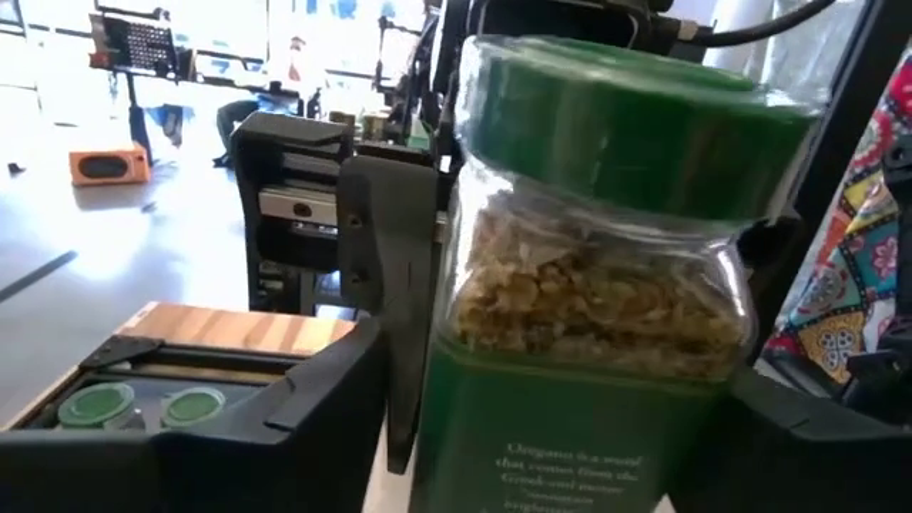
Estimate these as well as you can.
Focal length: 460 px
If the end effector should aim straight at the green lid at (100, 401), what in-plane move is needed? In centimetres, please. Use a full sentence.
In the wrist camera view, aligning the jaws with the green lid at (100, 401) takes a move of 28.1 cm to the left and 16.1 cm down.
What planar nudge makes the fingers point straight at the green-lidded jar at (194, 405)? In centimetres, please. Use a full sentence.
The lateral and vertical move bringing the gripper in line with the green-lidded jar at (194, 405) is 21.5 cm to the left and 16.9 cm down.
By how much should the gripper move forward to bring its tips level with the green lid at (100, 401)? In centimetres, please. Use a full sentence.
Only counting the approach direction, the green lid at (100, 401) is forward of the fingertip plane by 18.9 cm.
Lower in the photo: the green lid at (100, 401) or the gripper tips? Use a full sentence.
In the photo, the green lid at (100, 401) appears lower than the gripper tips.
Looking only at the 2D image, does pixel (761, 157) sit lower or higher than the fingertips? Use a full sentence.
In the 2D image, pixel (761, 157) appears higher than the fingertips.
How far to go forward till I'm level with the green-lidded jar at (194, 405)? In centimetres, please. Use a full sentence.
For the fingertips to be even with the green-lidded jar at (194, 405), the arm must advance 19.5 cm.
